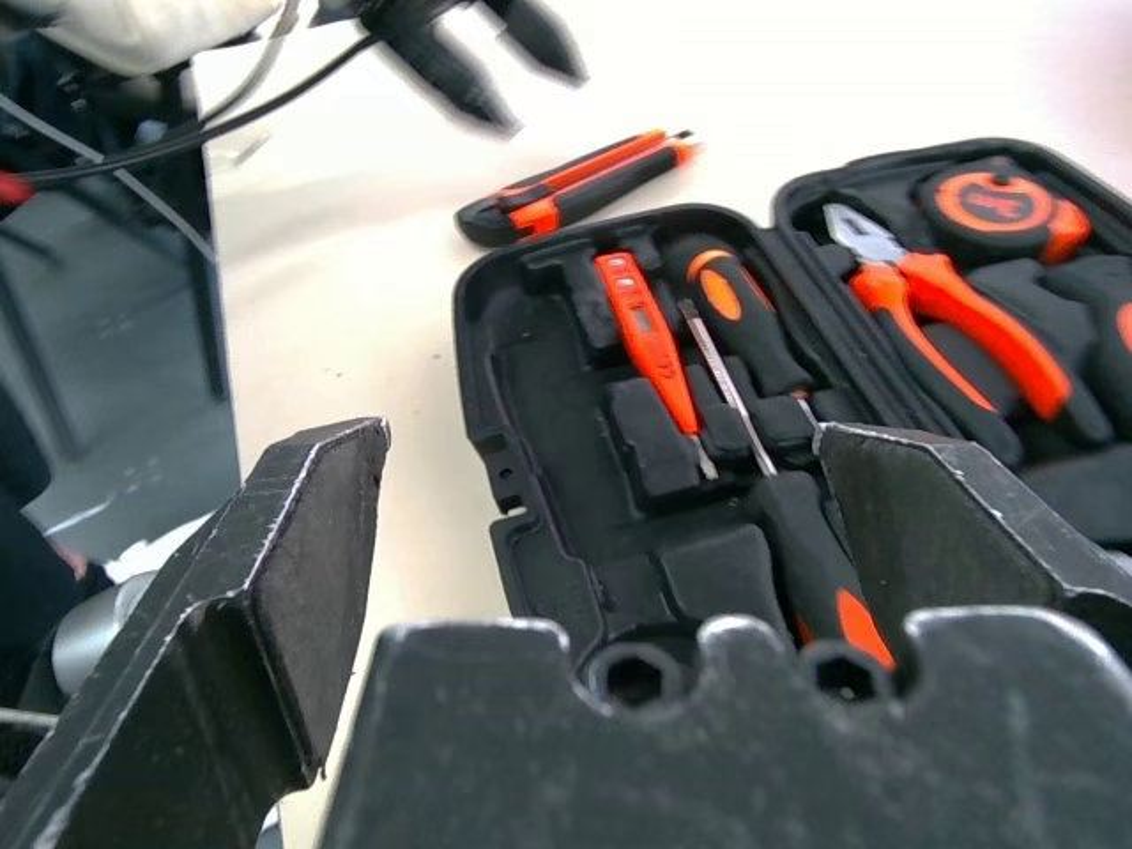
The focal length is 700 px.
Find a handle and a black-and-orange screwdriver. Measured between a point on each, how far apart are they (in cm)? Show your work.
Handle: at (733, 301), depth ≈ 28.5 cm
Black-and-orange screwdriver: at (650, 344), depth ≈ 27.6 cm
Difference across the image ≈ 3.9 cm
Depth difference = 28.5 - 27.6 = 0.9 cm
Total distance = √(difference across the image² + depth difference²) = √(3.9² + 0.9²) = 4.0 cm
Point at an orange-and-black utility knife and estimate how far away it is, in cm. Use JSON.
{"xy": [549, 202], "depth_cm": 35.9}
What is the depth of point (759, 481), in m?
0.233
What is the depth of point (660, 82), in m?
0.463
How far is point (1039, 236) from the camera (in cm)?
28.7
